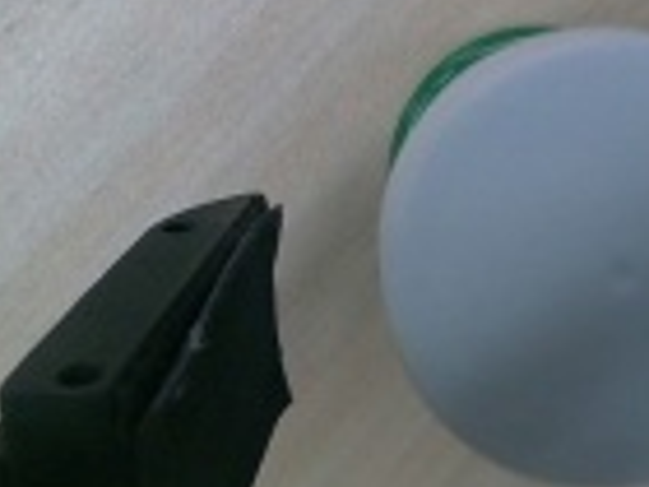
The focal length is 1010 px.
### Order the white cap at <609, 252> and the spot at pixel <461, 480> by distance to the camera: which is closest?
white cap at <609, 252>

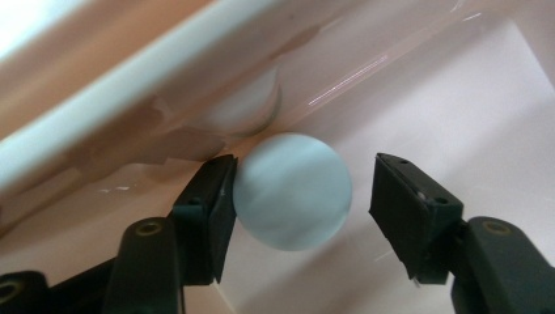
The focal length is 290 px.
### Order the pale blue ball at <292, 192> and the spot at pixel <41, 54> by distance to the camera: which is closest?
pale blue ball at <292, 192>

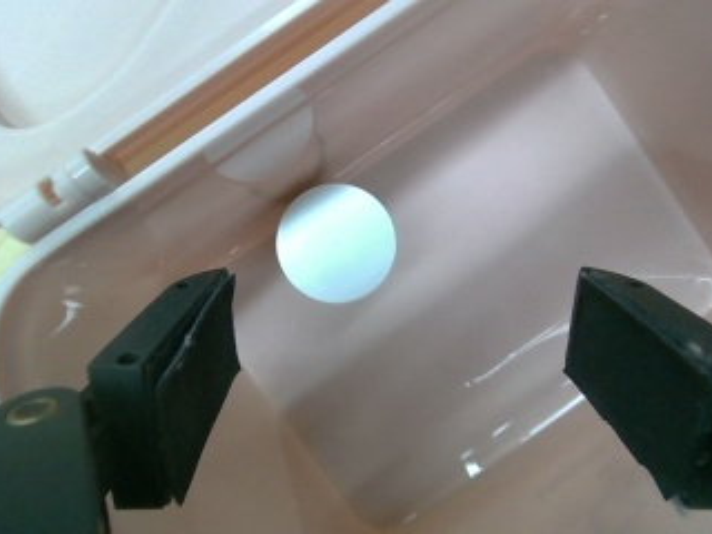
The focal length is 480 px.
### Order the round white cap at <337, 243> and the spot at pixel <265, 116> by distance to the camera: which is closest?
spot at pixel <265, 116>

